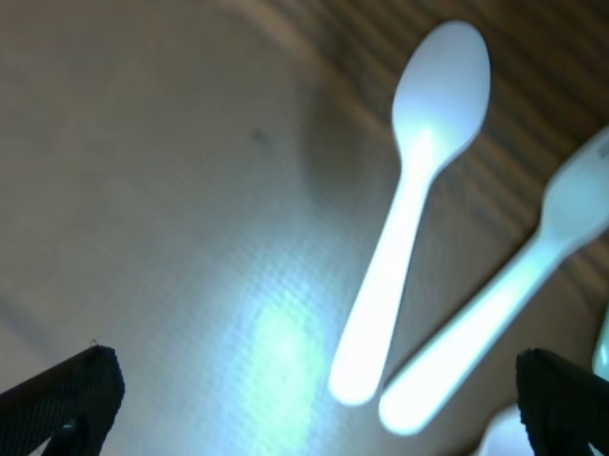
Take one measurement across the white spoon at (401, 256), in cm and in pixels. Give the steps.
Physical size ~ 16.6 cm
Endpoints: (366, 401), (460, 22)
Size in the image = sqrt((460 - 366)**2 + (401 - 22)**2) = 390 px
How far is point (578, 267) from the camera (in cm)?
17.2
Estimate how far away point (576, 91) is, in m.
0.16
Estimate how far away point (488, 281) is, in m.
0.18
